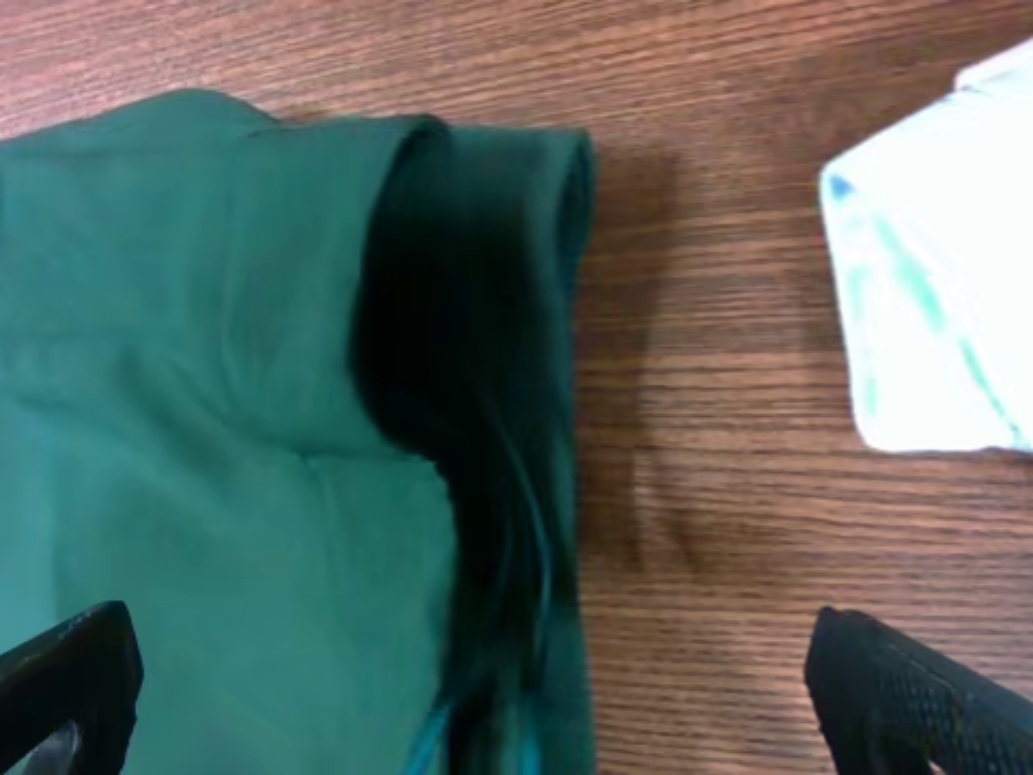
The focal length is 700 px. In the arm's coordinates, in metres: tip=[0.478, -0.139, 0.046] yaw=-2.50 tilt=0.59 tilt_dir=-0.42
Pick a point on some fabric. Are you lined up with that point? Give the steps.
Fabric: pixel (1006, 203)
Spot straight below the gripper: (568, 574)
Gap right in the picture ≈ 0.070 m
Gap up in the picture ≈ 0.062 m
Picture right, in the arm's axes = (cos(yaw), sin(yaw)) = (cos(-2.50), sin(-2.50)) = (-0.801, -0.598)
Picture up, in the arm's axes = (-sin(yaw), cos(yaw)) = (0.598, -0.801)
Move = gap right * picture right + gap up * picture up = 0.070 * (-0.801, -0.598) + 0.062 * (0.598, -0.801) = (-0.019, -0.092) m
New position = tip + move = (0.478, -0.139) + (-0.019, -0.092) = (0.459, -0.231) m
Length of the move = sqrt((-0.019)^2 + (-0.092)^2) = 0.094 m
Lined up (within 0.02 m)? 0.094 >= 0.02, so no
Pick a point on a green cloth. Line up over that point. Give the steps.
Green cloth: pixel (97, 440)
Spot straight below the gripper: (568, 574)
Gap right in the picture ≈ -0.130 m
Gap up in the picture ≈ 0.027 m
Picture right, in the arm's axes = (cos(yaw), sin(yaw)) = (cos(-2.50), sin(-2.50)) = (-0.801, -0.598)
Picture up, in the arm's axes = (-sin(yaw), cos(yaw)) = (0.598, -0.801)
Move = gap right * picture right + gap up * picture up = -0.130 * (-0.801, -0.598) + 0.027 * (0.598, -0.801) = (0.120, 0.056) m
New position = tip + move = (0.478, -0.139) + (0.120, 0.056) = (0.598, -0.083) m
Length of the move = sqrt(0.120^2 + 0.056^2) = 0.132 m
Lined up before the move (within 0.02 m)? 0.132 >= 0.02, so no
